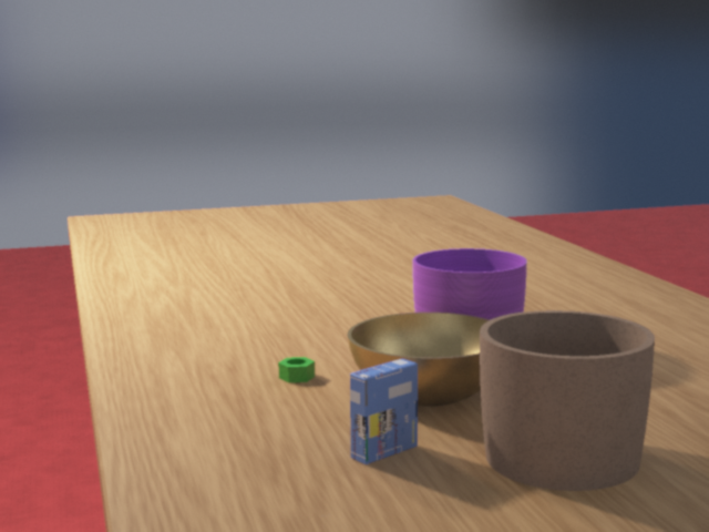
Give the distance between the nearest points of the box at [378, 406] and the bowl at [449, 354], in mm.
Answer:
35 mm
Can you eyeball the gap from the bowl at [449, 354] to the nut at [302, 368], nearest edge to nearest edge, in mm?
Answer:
45 mm
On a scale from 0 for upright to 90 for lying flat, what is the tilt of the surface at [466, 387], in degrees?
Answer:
36°
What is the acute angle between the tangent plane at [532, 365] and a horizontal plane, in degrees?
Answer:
90°
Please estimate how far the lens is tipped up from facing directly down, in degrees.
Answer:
77°
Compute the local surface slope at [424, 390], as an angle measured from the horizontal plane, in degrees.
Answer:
54°
